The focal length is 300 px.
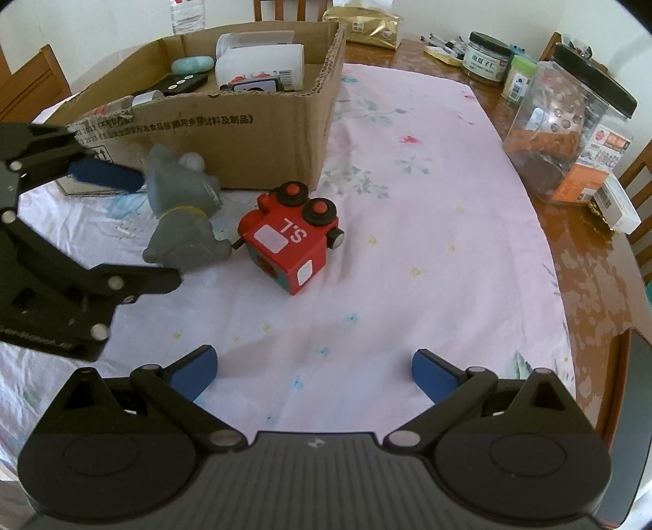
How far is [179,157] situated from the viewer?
0.173 m

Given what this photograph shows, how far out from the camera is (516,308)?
16.6 centimetres

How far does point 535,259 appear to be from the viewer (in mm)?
185

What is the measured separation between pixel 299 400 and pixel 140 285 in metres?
0.094

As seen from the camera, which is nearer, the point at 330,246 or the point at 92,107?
the point at 330,246

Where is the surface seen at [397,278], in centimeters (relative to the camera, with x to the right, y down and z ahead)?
(4.7, -0.1, 17.4)

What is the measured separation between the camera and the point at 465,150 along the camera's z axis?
0.244m

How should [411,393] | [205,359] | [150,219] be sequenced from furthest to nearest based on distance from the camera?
1. [150,219]
2. [411,393]
3. [205,359]

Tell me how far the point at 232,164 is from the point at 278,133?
0.133 feet

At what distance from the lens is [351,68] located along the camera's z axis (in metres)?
0.327

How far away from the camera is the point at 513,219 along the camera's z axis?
203mm

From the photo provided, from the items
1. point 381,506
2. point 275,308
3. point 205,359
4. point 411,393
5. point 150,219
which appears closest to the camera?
point 381,506

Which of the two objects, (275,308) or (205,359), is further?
(275,308)

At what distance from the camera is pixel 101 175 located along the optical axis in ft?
0.467

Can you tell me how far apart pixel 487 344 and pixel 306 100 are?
0.550 feet

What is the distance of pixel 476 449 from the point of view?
4.8 centimetres

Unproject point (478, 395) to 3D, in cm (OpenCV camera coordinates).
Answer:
(4.5, 3.2, 7.1)

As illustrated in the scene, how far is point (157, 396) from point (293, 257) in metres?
0.095

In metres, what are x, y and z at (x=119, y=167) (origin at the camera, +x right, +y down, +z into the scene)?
(-0.126, -0.072, 0.153)

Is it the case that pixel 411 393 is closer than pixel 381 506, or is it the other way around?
pixel 381 506

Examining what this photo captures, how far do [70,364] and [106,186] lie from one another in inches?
4.57

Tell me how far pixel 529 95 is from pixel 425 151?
0.465 ft

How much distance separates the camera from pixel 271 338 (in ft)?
0.509
